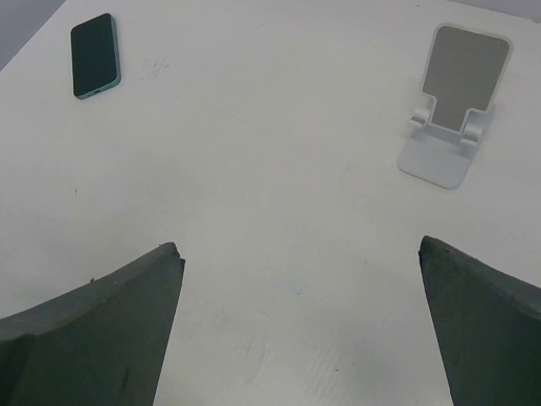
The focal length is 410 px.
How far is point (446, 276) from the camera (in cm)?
12.2
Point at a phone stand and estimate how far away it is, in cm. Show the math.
Pixel: (467, 61)
Endpoints: (432, 182), (476, 32)
Apparent size = √((476 − 432)² + (182 − 32)²) = 156 px
Physical size ≈ 14.2 cm
Depth = focal length × physical size / apparent size = 410 × 14.2 / 156 = 37.3 cm
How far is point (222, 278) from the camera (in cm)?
41.7
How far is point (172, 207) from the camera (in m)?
0.466
